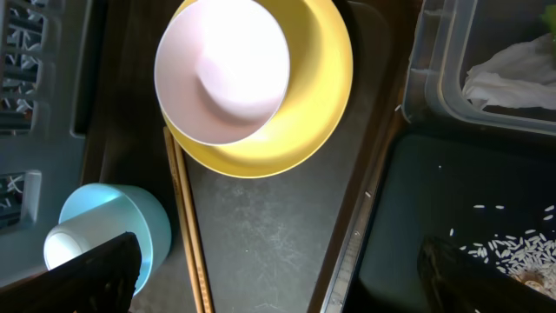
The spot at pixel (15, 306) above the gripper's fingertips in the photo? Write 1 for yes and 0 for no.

0

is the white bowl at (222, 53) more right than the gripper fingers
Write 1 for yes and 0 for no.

0

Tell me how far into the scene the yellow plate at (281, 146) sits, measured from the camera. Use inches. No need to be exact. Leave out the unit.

10

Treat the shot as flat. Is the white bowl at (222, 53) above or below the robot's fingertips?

above

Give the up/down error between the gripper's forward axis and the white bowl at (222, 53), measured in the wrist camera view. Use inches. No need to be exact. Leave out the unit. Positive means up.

2

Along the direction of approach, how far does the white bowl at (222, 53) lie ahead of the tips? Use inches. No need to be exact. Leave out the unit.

8

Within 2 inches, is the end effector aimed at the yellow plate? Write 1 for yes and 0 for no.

1

